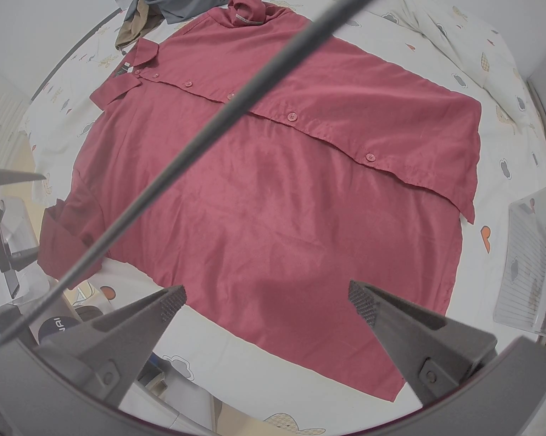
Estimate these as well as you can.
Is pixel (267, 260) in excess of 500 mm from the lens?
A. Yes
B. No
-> B.
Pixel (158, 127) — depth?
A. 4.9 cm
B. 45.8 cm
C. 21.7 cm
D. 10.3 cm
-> C.
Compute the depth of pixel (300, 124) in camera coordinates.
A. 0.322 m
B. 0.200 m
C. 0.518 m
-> B.
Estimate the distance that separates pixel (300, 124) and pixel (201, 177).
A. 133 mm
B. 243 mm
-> A.
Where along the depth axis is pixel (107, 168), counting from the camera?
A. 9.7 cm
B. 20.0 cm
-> B.
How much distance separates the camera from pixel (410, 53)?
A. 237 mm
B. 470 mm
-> A.
